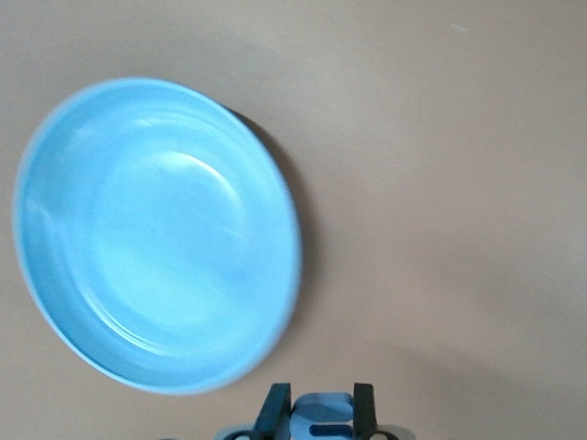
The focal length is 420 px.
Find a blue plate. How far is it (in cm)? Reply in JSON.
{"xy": [156, 233], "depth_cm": 28.1}
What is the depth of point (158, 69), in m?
0.27
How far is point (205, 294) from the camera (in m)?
0.28
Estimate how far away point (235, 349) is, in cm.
27.3
